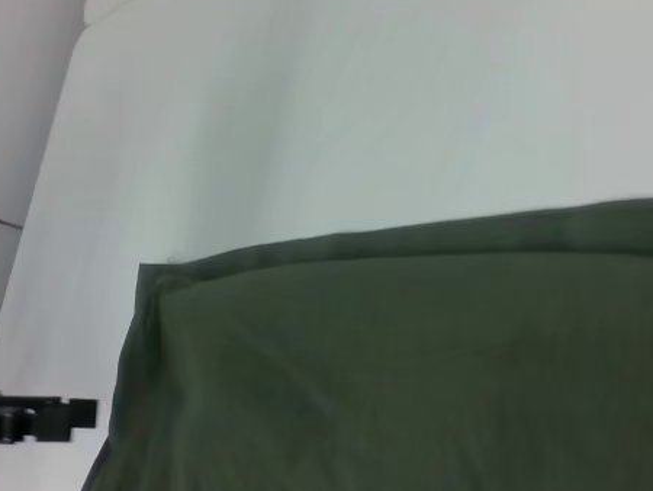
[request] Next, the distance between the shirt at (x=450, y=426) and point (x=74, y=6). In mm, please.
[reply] Approximately 755 mm
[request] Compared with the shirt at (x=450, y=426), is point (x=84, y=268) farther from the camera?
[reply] Yes
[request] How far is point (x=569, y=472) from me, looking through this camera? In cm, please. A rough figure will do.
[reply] Approximately 28 cm
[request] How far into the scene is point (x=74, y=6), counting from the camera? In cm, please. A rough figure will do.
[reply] Approximately 94 cm
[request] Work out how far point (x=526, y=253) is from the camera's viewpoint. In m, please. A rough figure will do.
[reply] Approximately 0.32 m
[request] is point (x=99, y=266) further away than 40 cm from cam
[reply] Yes
